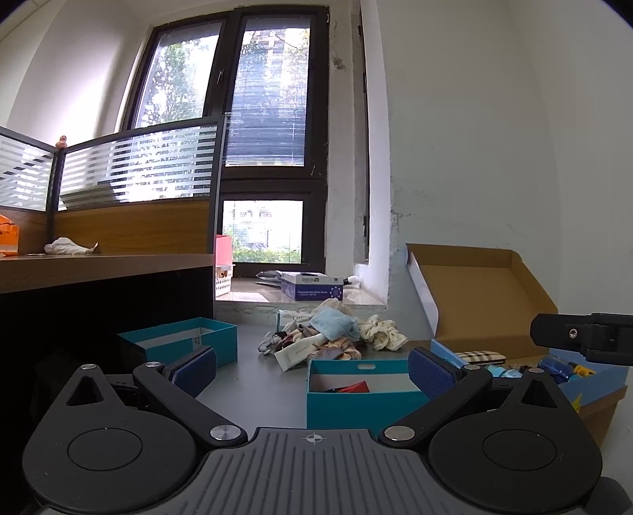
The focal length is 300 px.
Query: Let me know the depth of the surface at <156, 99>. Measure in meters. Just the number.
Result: 1.60
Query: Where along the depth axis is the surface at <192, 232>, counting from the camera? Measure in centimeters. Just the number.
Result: 65
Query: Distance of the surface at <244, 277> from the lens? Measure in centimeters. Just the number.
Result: 162
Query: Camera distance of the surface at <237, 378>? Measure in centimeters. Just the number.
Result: 37
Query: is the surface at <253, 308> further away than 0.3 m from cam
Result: yep
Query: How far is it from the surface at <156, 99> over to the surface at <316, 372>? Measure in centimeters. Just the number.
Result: 217
